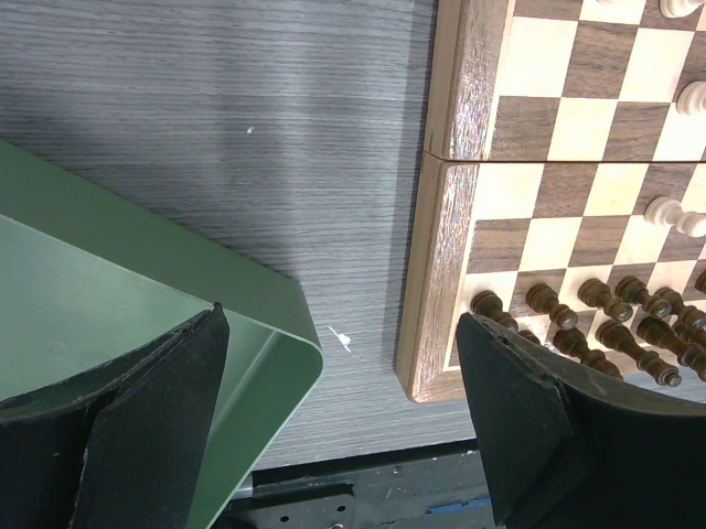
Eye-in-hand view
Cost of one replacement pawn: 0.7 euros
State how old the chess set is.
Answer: Can't tell from the photo
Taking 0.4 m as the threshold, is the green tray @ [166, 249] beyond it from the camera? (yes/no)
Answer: No
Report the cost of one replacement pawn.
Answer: One replacement pawn costs 0.7 euros.
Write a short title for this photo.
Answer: Chess set beside a green bin
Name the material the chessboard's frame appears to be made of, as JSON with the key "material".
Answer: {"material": "wood"}
